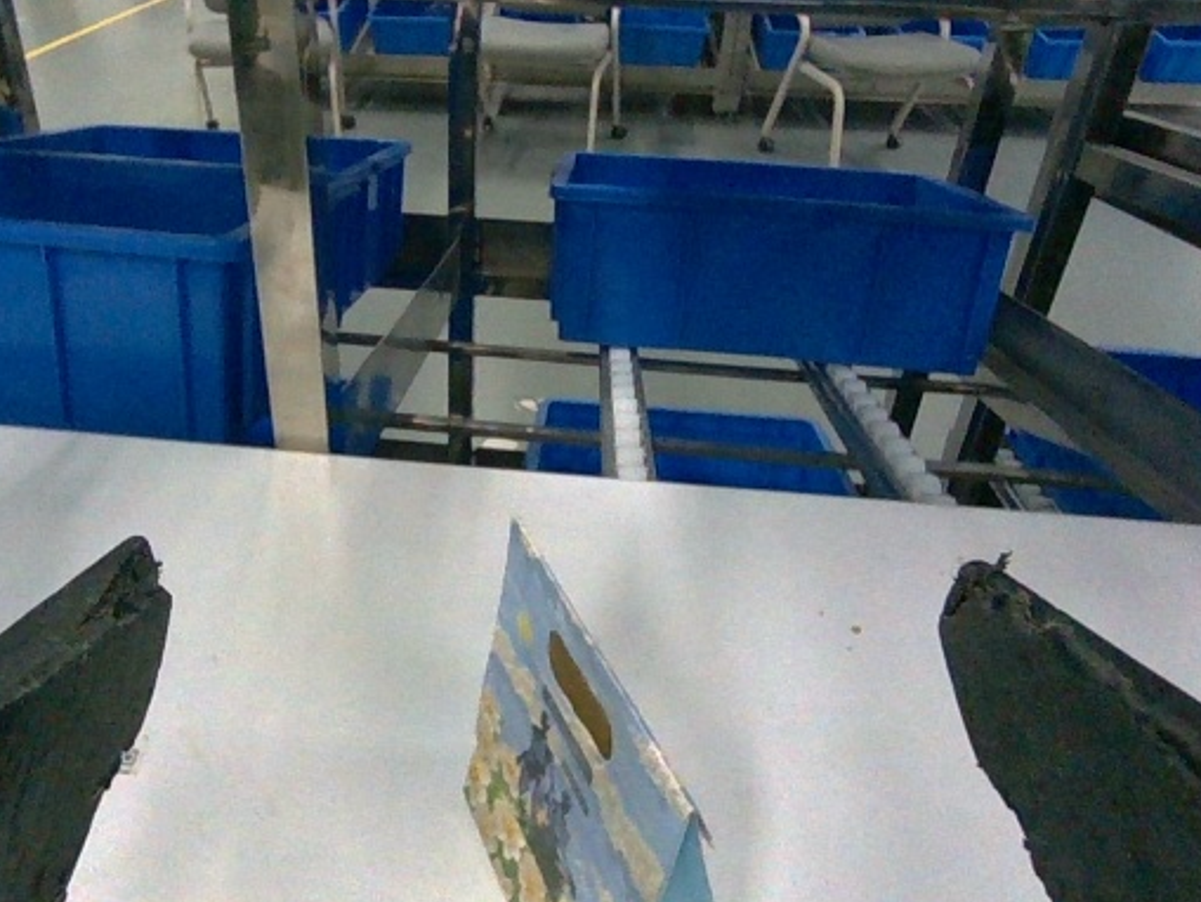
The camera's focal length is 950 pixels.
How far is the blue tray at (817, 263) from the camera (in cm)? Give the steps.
Real size ≈ 45.0 cm
Edge pixels: (555, 243), (1000, 278)
Size in the image = √((1000 - 555)² + (278 - 243)²) = 446 px
Depth = focal length · real size / size in the image = 950 · 45.0 / 446 = 95.9 cm
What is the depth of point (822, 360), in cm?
100.6
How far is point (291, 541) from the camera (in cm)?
55.4
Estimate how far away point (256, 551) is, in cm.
54.8
